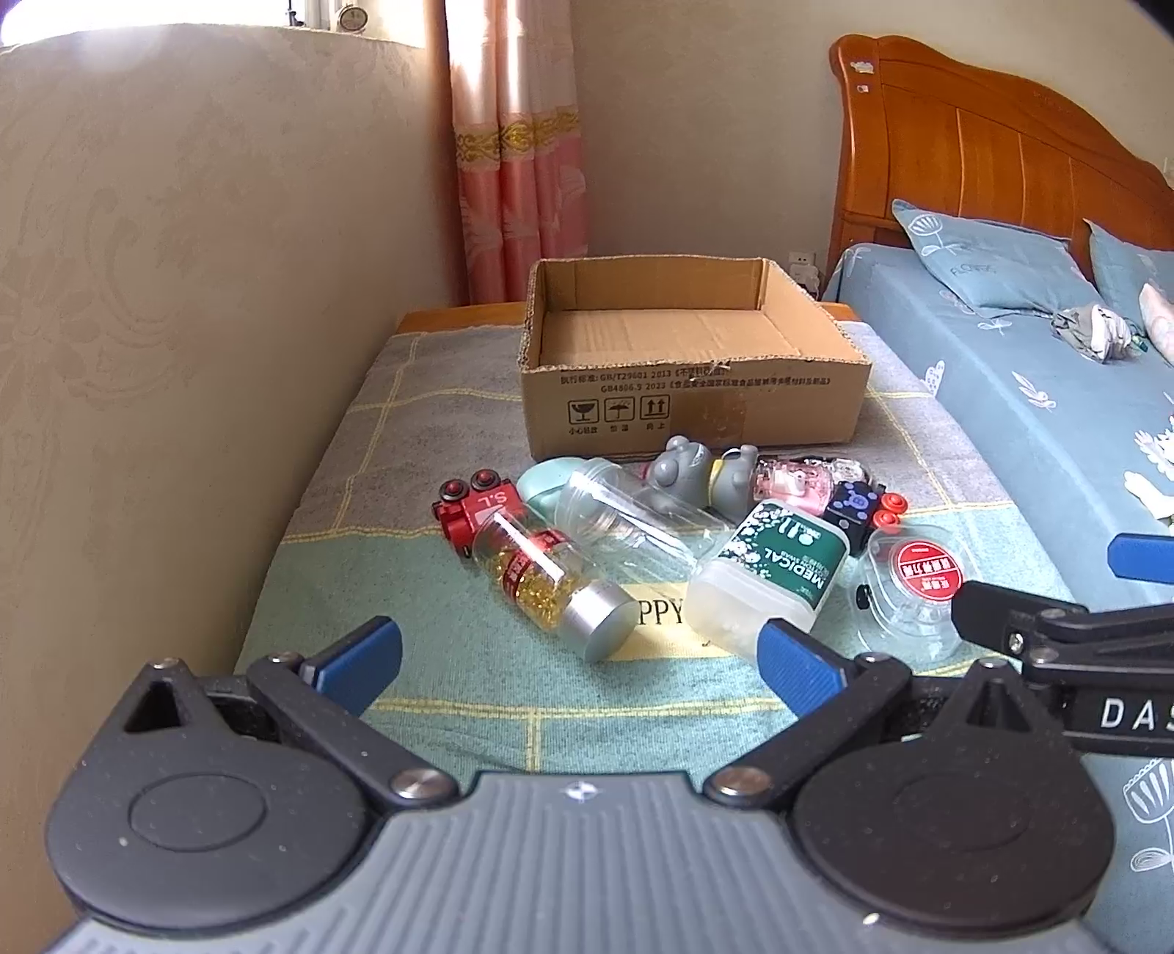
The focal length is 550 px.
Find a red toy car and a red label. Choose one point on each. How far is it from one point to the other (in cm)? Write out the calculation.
Red toy car: at (462, 508), depth ~ 33.2 cm
Red label: at (931, 574), depth ~ 25.6 cm
Difference across the image ~ 26.9 cm
Depth difference = 33.2 - 25.6 = 7.6 cm
Distance = sqrt(difference across the image**2 + depth difference**2) = sqrt(26.9**2 + 7.6**2) = 28.0 cm
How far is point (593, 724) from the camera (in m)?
0.249
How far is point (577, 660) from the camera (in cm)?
28.0
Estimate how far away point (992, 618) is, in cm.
11.9
